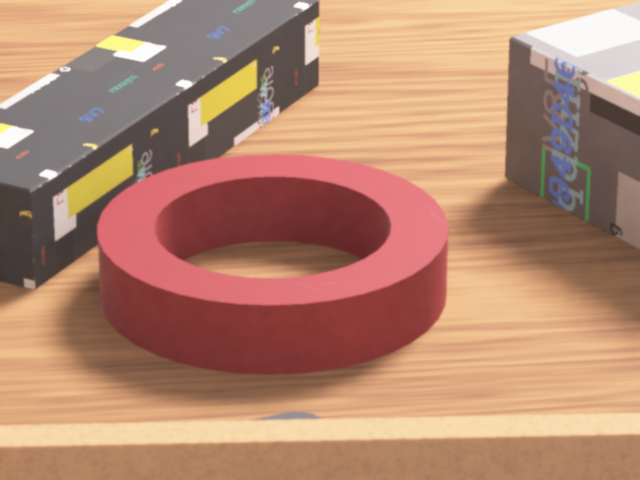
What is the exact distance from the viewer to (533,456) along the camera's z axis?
56.5 centimetres

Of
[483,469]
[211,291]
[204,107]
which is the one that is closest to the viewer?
[483,469]

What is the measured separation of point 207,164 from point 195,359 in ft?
0.33

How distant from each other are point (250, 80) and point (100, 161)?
102 millimetres

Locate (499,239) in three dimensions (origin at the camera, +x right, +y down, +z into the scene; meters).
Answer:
(0.061, 0.000, 0.924)

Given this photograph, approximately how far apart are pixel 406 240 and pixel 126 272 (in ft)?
0.30

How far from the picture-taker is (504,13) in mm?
1115

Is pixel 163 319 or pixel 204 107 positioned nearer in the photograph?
pixel 163 319

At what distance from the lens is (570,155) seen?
93.3 centimetres

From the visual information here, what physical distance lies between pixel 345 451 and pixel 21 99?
403mm

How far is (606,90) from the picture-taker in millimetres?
908

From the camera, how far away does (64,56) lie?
1072mm

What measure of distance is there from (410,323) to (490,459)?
0.29m

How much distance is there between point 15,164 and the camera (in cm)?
89.1

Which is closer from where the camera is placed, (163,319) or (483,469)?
(483,469)

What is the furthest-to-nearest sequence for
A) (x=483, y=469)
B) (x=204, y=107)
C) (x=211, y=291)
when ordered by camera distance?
(x=204, y=107) > (x=211, y=291) > (x=483, y=469)

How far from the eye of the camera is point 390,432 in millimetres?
564

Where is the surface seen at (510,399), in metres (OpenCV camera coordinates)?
(0.057, 0.048, 0.823)

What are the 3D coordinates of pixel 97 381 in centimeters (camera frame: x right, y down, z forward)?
(-6.8, 4.3, 83.3)

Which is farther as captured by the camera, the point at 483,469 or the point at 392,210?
the point at 392,210

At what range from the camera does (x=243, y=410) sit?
0.82 meters

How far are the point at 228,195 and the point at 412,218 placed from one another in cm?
6.7

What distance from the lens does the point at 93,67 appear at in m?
0.97
